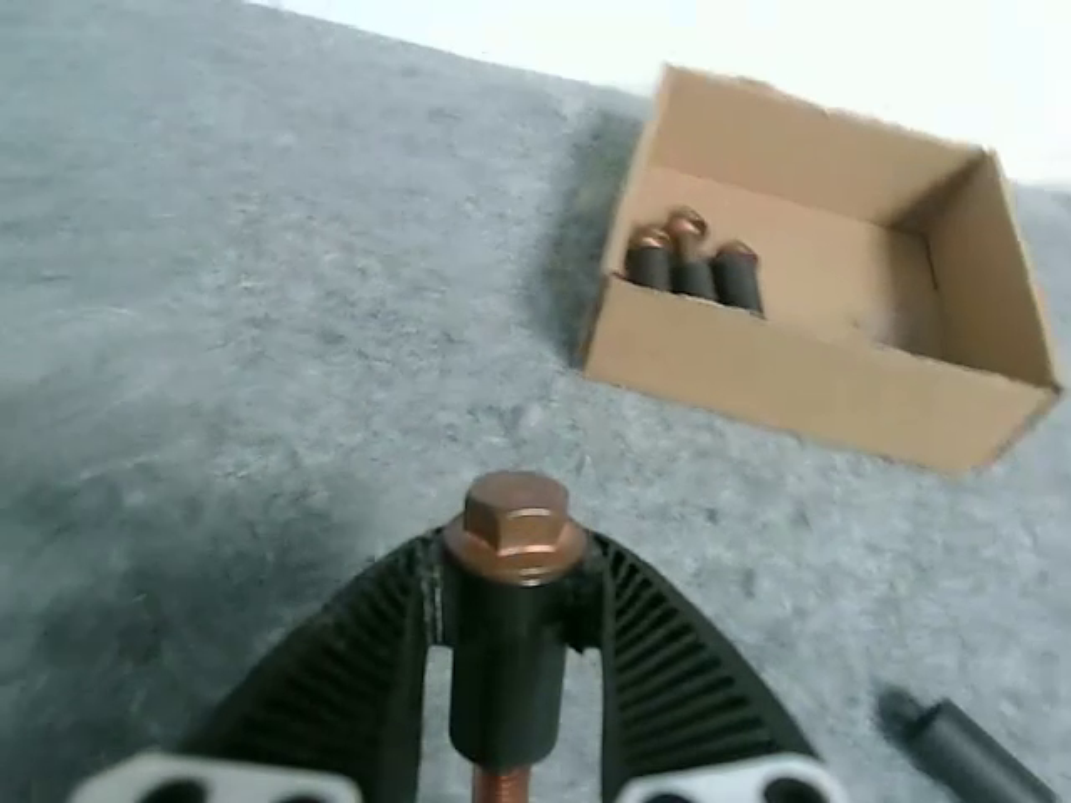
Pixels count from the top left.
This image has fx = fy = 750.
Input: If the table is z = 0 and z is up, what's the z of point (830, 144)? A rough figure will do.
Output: 33 millimeters
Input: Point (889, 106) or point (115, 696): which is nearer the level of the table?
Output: point (115, 696)
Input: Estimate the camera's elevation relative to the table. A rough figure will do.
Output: 201 millimeters
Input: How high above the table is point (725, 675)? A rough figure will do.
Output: 116 millimeters
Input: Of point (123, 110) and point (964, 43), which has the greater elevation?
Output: point (964, 43)
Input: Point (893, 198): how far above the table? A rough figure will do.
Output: 15 millimeters
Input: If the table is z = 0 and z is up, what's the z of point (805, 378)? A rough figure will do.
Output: 29 millimeters
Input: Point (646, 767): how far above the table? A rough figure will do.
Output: 119 millimeters
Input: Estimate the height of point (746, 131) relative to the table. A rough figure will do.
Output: 28 millimeters
